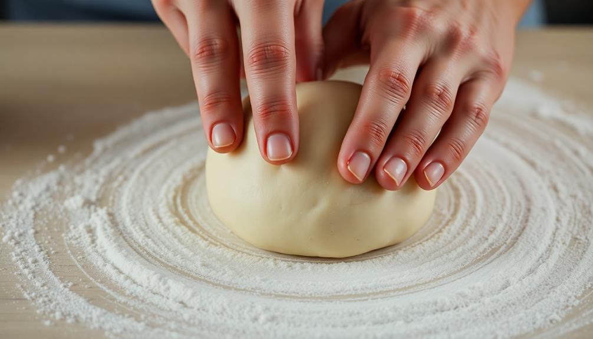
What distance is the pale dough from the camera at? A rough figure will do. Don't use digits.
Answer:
four hundred thirty-eight millimetres
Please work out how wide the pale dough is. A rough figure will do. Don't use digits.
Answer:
one hundred ten millimetres
